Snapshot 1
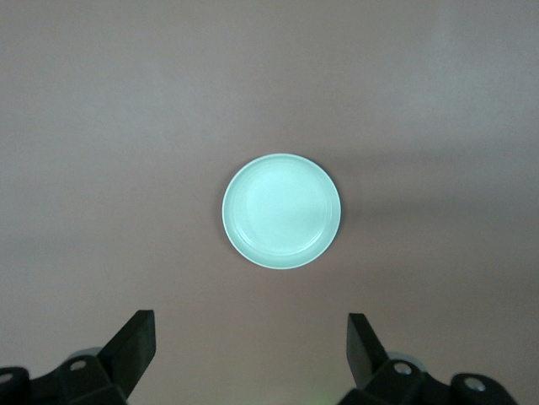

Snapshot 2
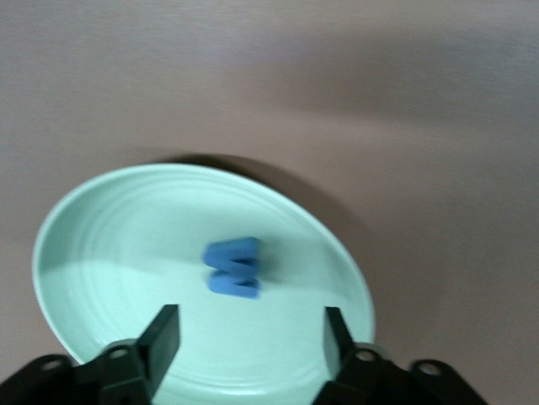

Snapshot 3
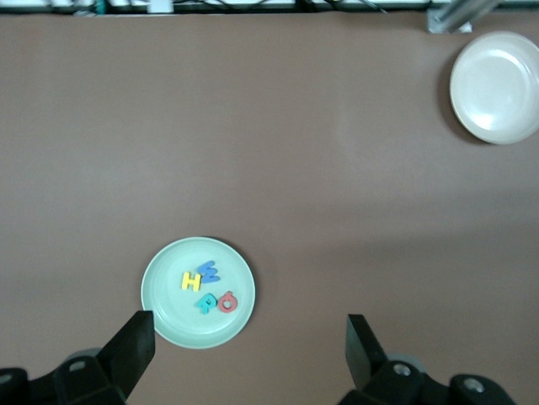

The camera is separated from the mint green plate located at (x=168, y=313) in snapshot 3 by 58.5 centimeters.
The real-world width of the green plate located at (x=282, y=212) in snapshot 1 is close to 20.1 centimeters.
